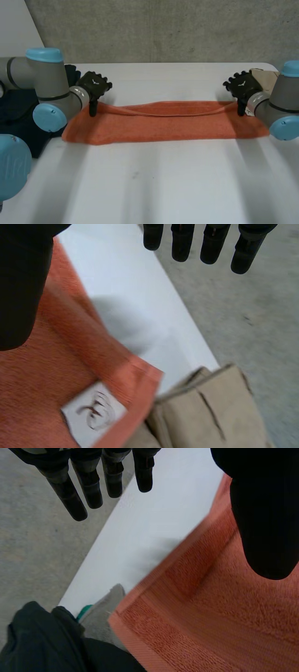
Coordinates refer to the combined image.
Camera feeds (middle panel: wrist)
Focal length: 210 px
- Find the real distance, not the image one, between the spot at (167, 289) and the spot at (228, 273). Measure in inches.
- I'd say 6in.
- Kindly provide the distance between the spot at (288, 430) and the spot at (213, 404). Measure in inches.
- Approximately 16in.
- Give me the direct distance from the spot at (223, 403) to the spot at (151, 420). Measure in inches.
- 4in or so.
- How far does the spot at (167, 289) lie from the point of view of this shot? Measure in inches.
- I'd estimate 19in.
